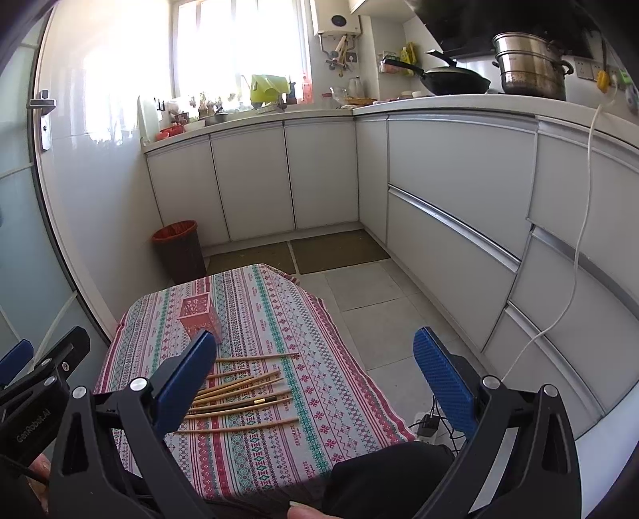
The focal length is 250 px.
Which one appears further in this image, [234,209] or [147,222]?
[234,209]

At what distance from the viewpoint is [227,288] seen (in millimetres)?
701

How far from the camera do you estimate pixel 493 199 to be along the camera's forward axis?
477 millimetres

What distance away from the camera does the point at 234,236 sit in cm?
142.8

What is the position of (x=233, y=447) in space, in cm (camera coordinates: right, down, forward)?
(-13.6, 30.5, 30.8)

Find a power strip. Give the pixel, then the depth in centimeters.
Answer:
(429, 429), 43.7 centimeters

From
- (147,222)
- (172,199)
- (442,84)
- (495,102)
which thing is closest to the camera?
(495,102)

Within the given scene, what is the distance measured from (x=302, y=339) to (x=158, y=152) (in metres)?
1.272

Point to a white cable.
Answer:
(576, 255)

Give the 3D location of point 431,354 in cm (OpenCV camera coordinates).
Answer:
(5.1, 4.0, 9.4)

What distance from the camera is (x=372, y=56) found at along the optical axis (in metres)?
1.219

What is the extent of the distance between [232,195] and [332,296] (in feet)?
2.595

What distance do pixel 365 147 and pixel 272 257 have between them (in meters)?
0.801

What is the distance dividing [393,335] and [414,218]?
1.485ft

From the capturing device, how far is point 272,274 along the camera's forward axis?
74.9 cm

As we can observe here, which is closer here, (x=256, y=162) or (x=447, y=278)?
(x=447, y=278)

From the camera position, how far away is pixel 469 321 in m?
0.652

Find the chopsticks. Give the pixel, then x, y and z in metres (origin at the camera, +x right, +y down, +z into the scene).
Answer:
[243,391], at (-0.136, 0.242, 0.409)

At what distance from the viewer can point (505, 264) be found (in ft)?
1.568

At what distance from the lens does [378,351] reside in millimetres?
776
